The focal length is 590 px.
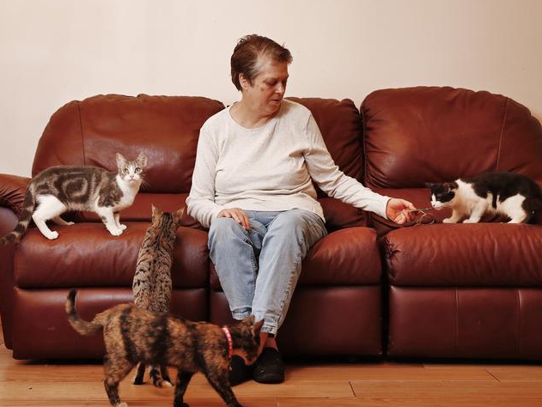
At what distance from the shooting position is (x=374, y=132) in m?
2.74

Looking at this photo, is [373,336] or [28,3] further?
[28,3]

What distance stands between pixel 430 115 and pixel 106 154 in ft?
4.87

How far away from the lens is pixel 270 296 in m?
1.83

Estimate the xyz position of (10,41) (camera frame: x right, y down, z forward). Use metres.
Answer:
(-1.30, -0.81, 2.94)

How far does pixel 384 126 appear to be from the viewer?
272 cm

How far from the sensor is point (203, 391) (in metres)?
1.78

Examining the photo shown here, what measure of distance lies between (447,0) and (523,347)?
183cm

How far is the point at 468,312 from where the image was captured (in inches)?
79.5

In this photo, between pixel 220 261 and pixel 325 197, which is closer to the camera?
pixel 220 261

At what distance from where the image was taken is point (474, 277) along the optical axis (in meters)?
2.00

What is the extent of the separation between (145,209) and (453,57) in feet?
5.75

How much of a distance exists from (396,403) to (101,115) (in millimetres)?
1815

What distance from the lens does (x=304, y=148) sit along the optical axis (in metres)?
2.26

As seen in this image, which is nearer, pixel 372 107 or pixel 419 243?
pixel 419 243

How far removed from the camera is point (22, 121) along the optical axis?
9.70 feet

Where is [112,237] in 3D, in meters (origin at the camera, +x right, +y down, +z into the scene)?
(-0.55, 0.12, 2.04)

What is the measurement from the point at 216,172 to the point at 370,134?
2.82ft

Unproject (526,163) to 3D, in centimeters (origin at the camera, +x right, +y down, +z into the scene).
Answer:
(115, -18, 264)

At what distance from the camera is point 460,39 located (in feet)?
9.92

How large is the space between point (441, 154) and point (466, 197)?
1.00 feet
